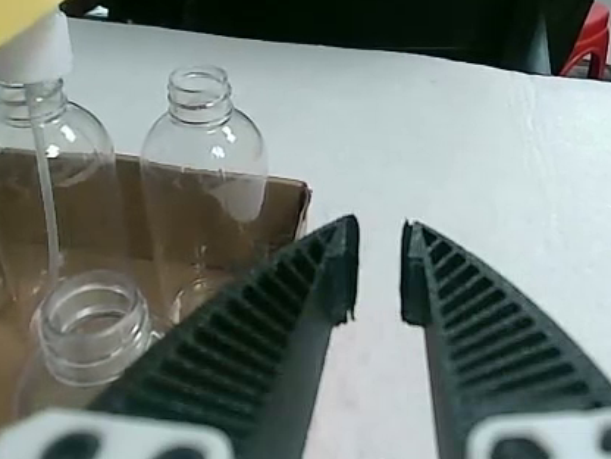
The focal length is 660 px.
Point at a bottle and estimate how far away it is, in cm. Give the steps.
Location: (204, 169)
Edge pixels: (146, 200), (266, 181)
Size in the image = sqrt((266 - 146)^2 + (200 - 181)^2) = 121 px
Actual size ≈ 4.0 cm
Depth = focal length * actual size / size in the image = 660 * 4.0 / 121 = 21.8 cm
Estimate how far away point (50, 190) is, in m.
0.205
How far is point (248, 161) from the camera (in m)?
0.219
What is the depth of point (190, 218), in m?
0.224
